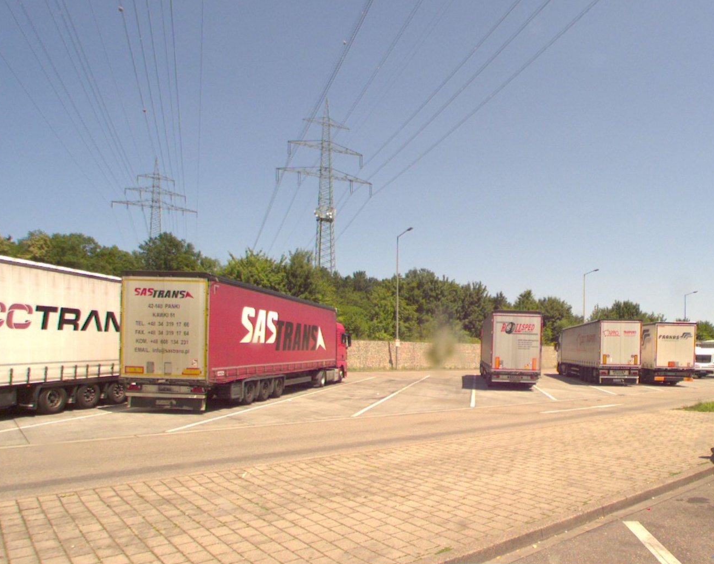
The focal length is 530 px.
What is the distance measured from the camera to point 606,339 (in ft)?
96.3

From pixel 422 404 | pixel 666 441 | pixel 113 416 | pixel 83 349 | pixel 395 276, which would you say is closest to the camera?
pixel 666 441

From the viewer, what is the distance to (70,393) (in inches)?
674

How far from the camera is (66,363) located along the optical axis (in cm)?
1682

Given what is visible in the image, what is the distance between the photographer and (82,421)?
49.5 feet

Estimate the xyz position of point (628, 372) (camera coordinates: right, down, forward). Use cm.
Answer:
(1622, 514, 2897)

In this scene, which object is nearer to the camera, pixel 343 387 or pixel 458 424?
pixel 458 424

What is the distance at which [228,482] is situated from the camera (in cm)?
643

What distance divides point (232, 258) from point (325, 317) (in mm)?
23155

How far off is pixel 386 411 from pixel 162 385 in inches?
267

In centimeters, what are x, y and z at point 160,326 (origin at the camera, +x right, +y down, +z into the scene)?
(-535, 134, 1651)

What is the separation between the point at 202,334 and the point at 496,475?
1122cm

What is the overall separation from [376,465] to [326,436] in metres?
4.45

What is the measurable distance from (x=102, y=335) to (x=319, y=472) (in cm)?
1368

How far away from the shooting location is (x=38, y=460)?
961 centimetres

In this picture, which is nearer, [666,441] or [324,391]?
[666,441]

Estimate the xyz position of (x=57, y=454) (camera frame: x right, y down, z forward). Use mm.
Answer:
(-5011, 2997, 10069)

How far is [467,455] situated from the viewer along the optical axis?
7.61 metres

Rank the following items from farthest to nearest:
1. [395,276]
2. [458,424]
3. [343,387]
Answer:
[395,276], [343,387], [458,424]

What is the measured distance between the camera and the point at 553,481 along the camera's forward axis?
5.73 meters

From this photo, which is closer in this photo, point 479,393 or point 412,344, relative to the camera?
point 479,393

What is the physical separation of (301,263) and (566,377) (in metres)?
24.5

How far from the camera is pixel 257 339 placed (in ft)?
64.0
